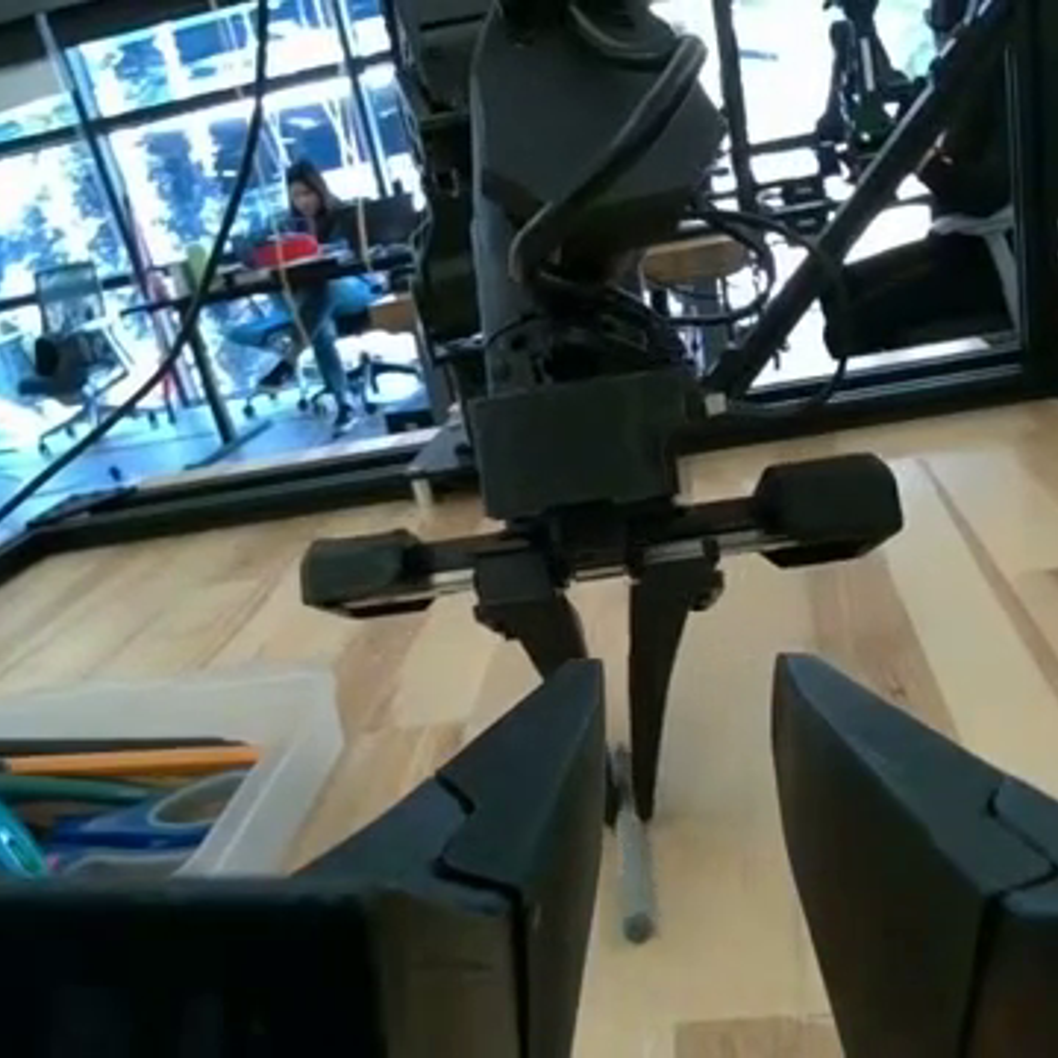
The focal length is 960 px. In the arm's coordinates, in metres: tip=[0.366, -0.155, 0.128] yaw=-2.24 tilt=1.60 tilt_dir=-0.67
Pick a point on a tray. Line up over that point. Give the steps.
Tray: at (16, 809)
Where the gripper would land: below the picture
Gap right in the picture ≈ -0.245 m
Gap up in the picture ≈ 0.194 m
Picture right, in the arm's axes = (cos(yaw), sin(yaw)) = (cos(-2.24), sin(-2.24)) = (-0.620, -0.784)
Picture up, in the arm's axes = (-sin(yaw), cos(yaw)) = (0.784, -0.620)
Move = gap right × picture right + gap up × picture up = -0.245 × (-0.620, -0.784) + 0.194 × (0.784, -0.620) = (0.304, 0.072) m
Goal = tip + move = (0.366, -0.155) + (0.304, 0.072) = (0.670, -0.083) m
Distance to move = √(0.304² + 0.072²) = 0.312 m
Lined up before moving (within 0.02 m)? 0.312 ≥ 0.02, so no
